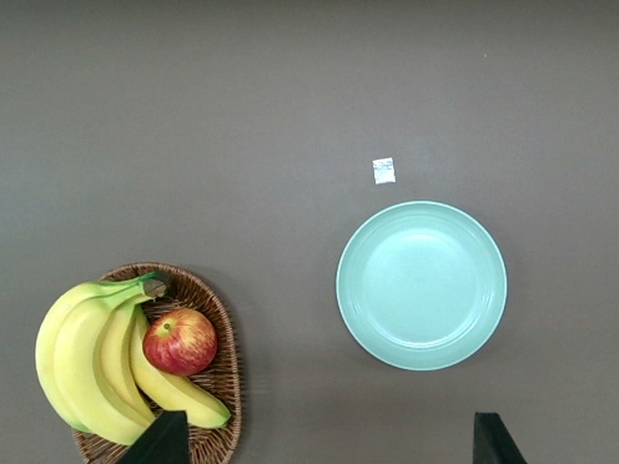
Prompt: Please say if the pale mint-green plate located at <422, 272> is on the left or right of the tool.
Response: Right.

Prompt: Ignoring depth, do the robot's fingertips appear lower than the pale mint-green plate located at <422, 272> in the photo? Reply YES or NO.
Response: YES.

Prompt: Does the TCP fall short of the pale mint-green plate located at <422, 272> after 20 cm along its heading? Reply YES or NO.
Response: YES.

